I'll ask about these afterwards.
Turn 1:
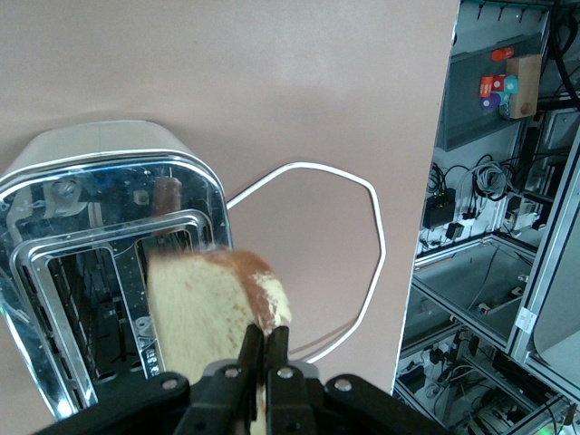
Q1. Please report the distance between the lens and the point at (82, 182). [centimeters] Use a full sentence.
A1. From the lens, the point at (82, 182) is about 20.7 centimetres away.

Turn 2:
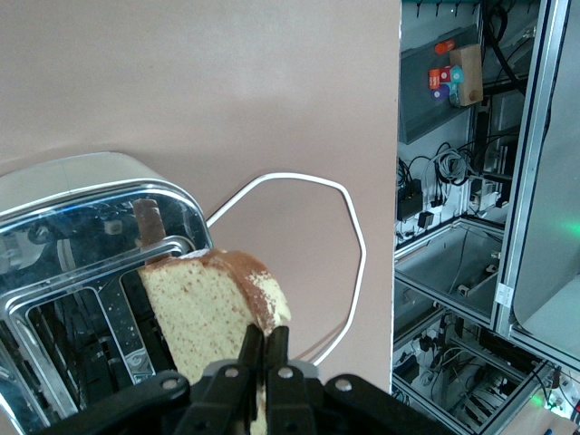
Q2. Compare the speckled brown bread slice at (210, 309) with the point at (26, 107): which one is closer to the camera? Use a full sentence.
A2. Comparing the speckled brown bread slice at (210, 309) with the point at (26, 107), the nearer to the camera is the speckled brown bread slice at (210, 309).

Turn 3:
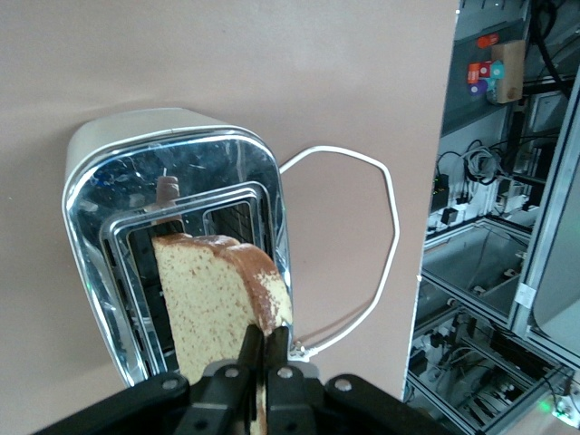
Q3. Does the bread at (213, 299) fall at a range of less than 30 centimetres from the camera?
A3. Yes

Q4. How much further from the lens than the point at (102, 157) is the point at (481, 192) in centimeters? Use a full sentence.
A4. Seen from the camera, the point at (481, 192) lies further off than the point at (102, 157) by about 171.6 centimetres.

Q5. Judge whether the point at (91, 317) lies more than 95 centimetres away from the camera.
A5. No

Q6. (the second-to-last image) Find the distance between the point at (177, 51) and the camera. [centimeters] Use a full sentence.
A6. From the lens, the point at (177, 51) is about 37.2 centimetres away.

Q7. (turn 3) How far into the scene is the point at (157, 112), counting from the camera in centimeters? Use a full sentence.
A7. The point at (157, 112) sits 33.3 centimetres from the camera.

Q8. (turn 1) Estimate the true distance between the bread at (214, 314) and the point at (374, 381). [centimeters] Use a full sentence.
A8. The bread at (214, 314) and the point at (374, 381) are 69.6 centimetres apart.

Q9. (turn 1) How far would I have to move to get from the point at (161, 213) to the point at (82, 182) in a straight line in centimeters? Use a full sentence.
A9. A string stretched from the point at (161, 213) to the point at (82, 182) would measure 5.0 centimetres.

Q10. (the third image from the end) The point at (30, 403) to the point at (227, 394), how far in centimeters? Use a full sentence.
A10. The estimated distance from the point at (227, 394) to the point at (30, 403) is 48.0 centimetres.

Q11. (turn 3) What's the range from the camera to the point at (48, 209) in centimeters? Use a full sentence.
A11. The camera's distance to the point at (48, 209) comes out to 35.6 centimetres.

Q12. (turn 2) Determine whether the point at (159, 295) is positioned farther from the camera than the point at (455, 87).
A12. No

